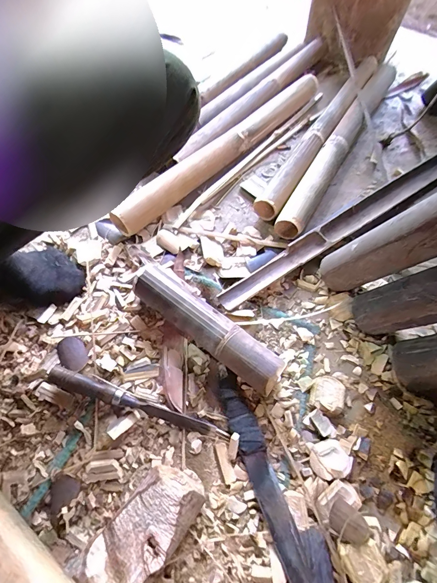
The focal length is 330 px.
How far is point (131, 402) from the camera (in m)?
0.456
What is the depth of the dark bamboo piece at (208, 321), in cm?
50.6
